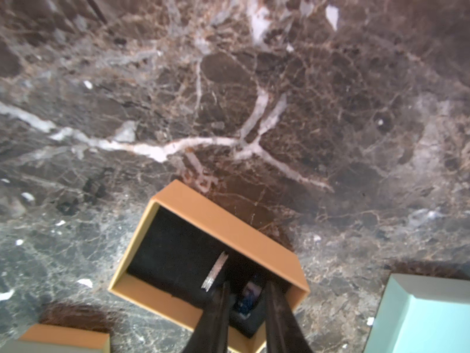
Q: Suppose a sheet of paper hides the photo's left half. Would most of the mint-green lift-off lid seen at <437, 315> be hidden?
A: no
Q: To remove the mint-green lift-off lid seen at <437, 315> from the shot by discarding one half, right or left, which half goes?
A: right
